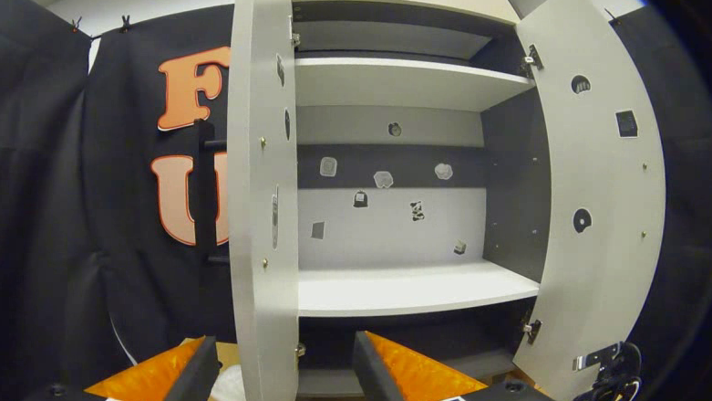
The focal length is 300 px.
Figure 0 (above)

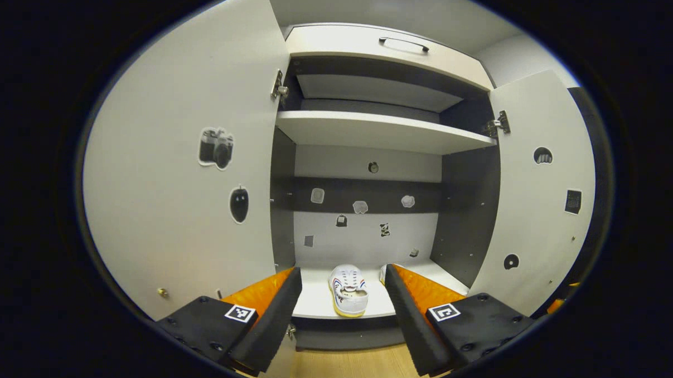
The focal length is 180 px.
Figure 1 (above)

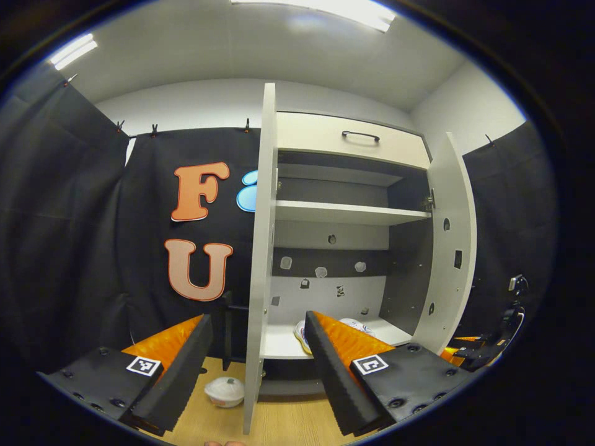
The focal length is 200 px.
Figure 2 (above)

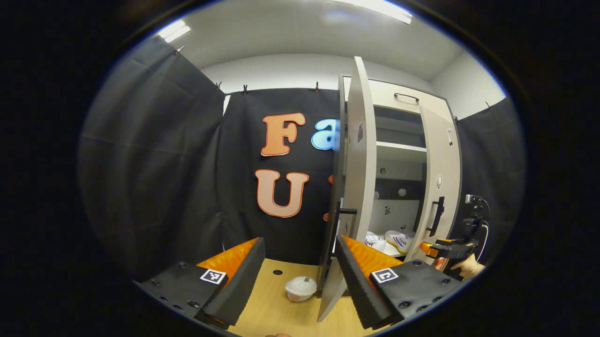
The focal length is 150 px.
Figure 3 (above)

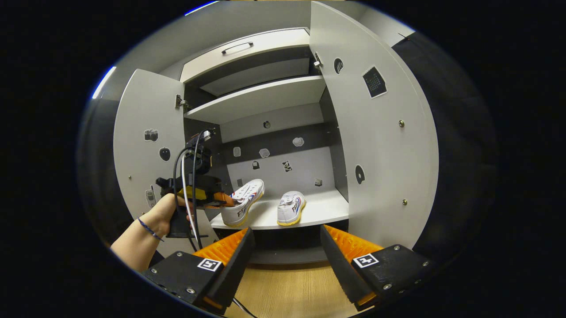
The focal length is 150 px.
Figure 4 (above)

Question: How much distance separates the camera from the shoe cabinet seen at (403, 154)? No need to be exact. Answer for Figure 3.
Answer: ~56 cm

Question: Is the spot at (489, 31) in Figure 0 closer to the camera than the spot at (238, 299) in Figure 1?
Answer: No

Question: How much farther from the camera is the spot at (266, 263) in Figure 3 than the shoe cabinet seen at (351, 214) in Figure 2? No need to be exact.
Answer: 19 cm

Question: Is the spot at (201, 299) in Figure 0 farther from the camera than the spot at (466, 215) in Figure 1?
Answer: Yes

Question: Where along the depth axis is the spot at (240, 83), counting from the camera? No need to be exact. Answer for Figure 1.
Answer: ~14 cm

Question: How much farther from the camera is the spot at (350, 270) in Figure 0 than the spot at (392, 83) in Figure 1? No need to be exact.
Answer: 29 cm

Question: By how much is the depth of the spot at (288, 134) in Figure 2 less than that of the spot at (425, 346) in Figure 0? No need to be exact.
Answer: 9 cm

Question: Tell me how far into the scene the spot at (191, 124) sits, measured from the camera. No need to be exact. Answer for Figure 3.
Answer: ~72 cm

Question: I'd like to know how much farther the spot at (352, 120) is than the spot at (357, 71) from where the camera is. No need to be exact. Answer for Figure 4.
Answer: ~9 cm

